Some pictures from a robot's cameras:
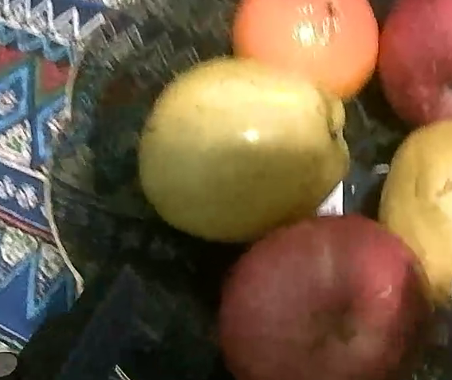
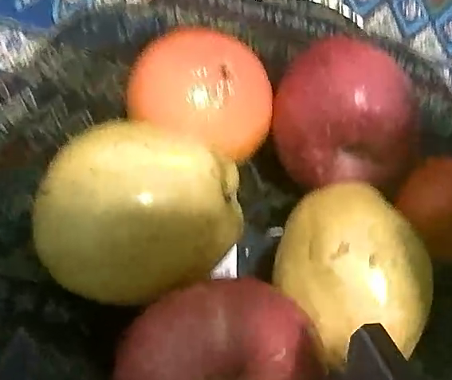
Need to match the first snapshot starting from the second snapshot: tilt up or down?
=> down
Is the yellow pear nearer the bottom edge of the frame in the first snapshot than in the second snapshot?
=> no
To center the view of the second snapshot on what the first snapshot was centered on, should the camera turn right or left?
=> left
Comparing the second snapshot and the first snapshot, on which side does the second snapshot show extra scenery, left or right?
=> right
